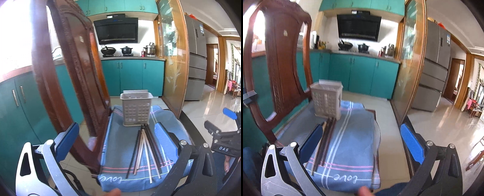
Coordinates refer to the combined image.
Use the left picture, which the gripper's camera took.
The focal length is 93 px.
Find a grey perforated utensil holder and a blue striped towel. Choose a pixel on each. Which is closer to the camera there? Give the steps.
Grey perforated utensil holder: pixel (136, 109), depth ≈ 40.8 cm
Blue striped towel: pixel (120, 143), depth ≈ 34.5 cm
Depths: 34.5 < 40.8
Closer to the camera: blue striped towel
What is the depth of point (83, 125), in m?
1.111
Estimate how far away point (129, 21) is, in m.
1.370
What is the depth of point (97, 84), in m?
0.377
